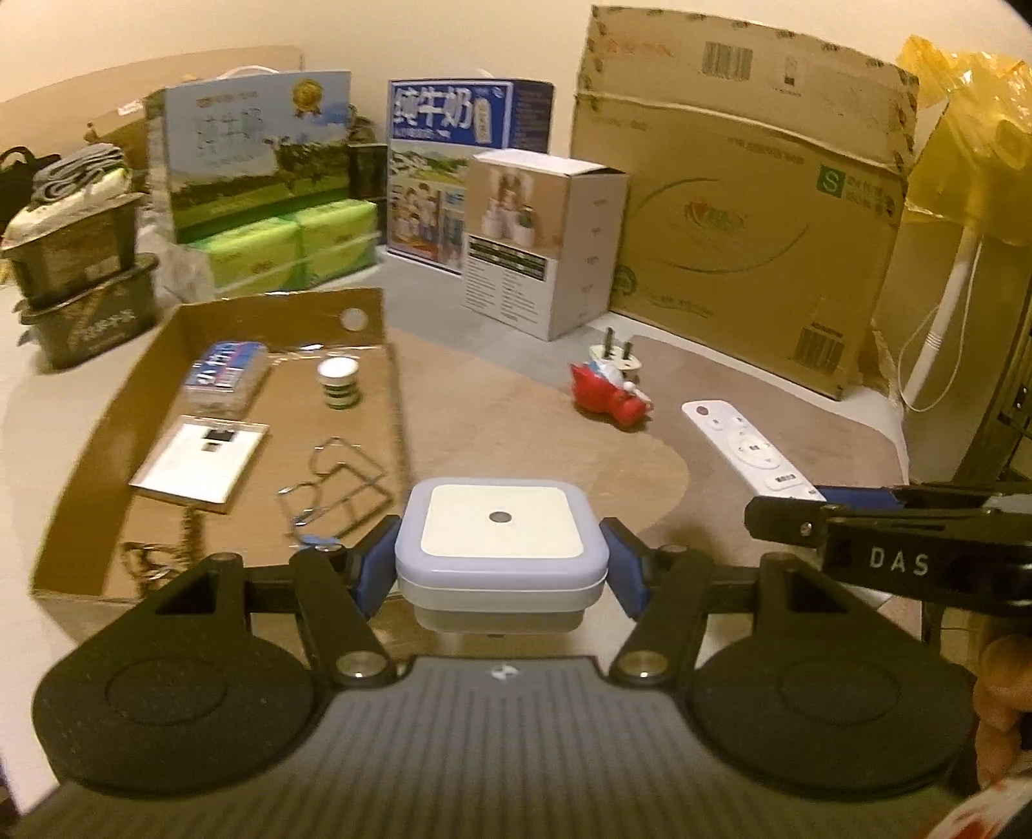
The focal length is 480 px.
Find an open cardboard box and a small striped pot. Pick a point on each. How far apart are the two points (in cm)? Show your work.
Open cardboard box: at (390, 401), depth ≈ 39.5 cm
Small striped pot: at (339, 383), depth ≈ 36.9 cm
Gap across the image ≈ 3.9 cm
Depth gap = 39.5 - 36.9 = 2.6 cm
Total distance = √(gap across the image² + depth gap²) = √(3.9² + 2.6²) = 4.7 cm
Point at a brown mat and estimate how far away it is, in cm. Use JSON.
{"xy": [535, 444], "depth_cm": 37.3}
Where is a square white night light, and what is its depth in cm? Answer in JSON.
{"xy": [502, 546], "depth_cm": 12.0}
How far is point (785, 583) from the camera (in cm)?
7.8
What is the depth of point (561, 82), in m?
1.018
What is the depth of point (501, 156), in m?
0.468
